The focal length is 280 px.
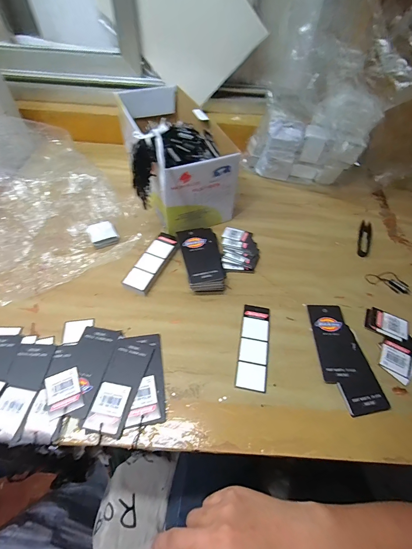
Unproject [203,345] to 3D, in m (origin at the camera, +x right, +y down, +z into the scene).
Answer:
(-0.003, 0.094, 0.374)

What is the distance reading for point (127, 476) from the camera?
440mm

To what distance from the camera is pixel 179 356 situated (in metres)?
0.36

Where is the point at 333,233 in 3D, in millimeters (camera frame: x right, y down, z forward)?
(236, -75, 525)

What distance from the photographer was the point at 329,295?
0.44m

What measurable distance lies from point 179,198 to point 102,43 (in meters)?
0.47

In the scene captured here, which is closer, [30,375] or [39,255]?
[30,375]

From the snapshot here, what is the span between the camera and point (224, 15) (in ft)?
1.67

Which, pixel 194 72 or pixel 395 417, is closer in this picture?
pixel 395 417

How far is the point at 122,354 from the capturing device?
361mm

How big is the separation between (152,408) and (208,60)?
25.28 inches

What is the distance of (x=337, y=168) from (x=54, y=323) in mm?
571

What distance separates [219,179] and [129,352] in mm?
285

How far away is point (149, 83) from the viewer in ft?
2.02

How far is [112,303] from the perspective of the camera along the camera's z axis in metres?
0.41

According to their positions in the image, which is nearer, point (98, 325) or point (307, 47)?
point (98, 325)

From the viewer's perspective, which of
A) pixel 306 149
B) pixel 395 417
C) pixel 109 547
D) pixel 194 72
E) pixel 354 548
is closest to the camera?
pixel 354 548

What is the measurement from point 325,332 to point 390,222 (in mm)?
293

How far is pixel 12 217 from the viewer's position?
0.43 m

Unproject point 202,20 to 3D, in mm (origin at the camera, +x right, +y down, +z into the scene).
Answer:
(-7, -473, 528)

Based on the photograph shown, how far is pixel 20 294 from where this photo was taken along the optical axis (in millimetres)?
409

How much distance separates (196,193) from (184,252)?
0.09 m

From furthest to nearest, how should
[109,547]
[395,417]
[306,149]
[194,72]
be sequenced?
1. [194,72]
2. [306,149]
3. [109,547]
4. [395,417]
